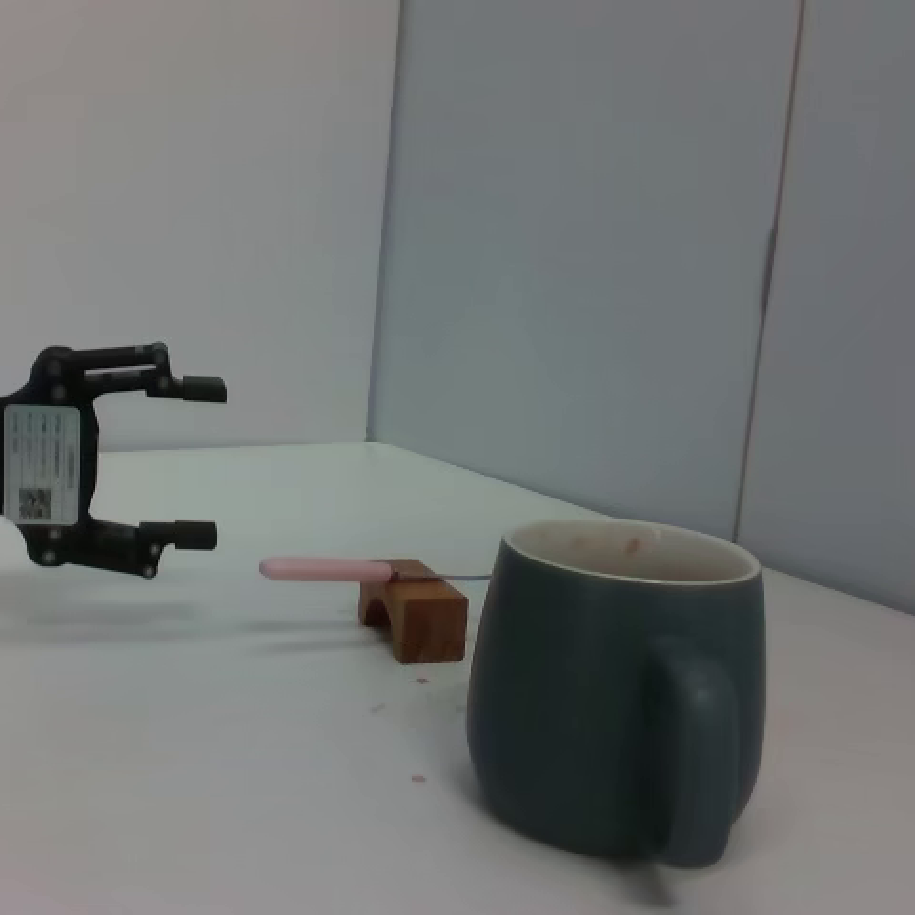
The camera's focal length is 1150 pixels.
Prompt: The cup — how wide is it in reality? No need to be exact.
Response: 85 mm.

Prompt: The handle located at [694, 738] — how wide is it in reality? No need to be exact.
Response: 21 mm.

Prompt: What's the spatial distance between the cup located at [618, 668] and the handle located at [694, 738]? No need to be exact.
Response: 32 mm.

